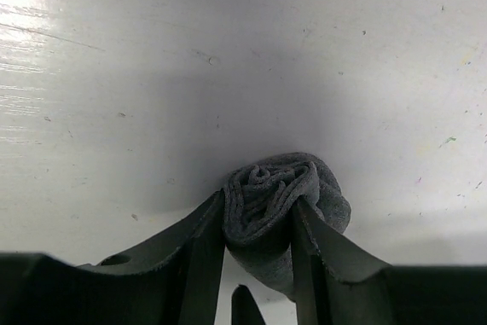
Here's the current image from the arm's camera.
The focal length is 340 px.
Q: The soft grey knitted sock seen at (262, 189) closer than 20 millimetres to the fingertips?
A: yes
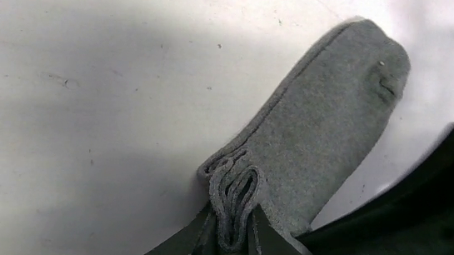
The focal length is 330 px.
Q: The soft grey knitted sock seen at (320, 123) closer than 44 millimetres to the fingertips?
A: no
